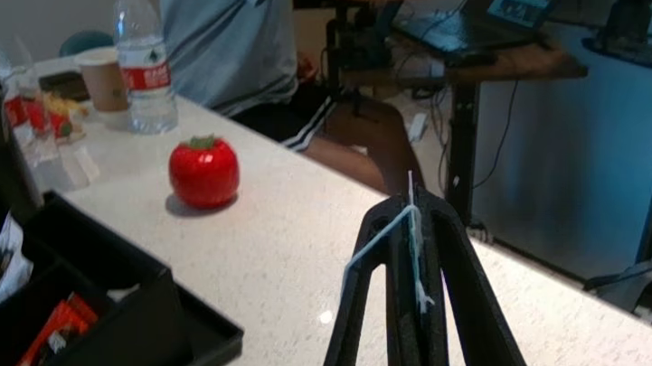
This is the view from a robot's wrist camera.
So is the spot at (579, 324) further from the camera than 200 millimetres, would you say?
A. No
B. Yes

B

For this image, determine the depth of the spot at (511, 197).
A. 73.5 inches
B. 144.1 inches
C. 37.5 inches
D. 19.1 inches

A

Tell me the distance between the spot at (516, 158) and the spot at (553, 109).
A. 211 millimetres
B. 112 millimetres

A

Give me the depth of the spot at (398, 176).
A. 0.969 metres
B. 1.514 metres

B

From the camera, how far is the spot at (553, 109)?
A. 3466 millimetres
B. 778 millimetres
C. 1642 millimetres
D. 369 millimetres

C

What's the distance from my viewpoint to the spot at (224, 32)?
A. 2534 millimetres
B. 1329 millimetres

B

